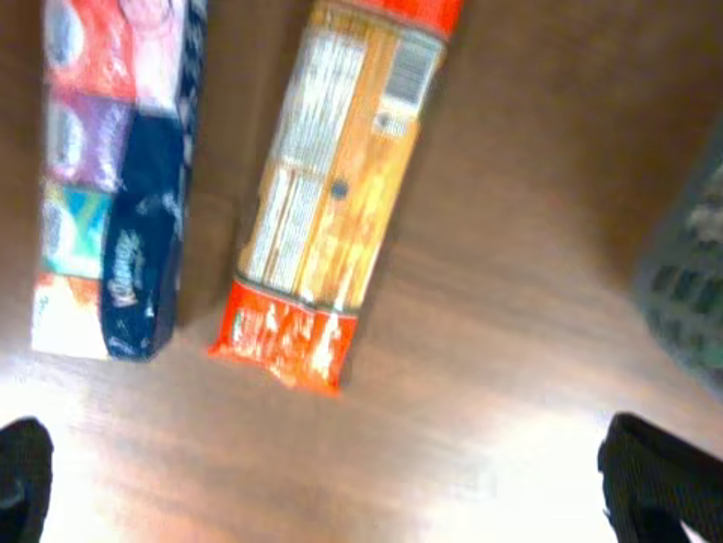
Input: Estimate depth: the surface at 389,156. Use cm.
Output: 30.3 cm.
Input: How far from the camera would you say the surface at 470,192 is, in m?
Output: 0.337 m.
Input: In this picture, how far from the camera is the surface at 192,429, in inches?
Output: 14.7 in.
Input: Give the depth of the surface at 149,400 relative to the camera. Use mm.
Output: 369 mm.
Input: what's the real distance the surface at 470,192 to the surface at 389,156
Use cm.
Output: 6.9 cm.
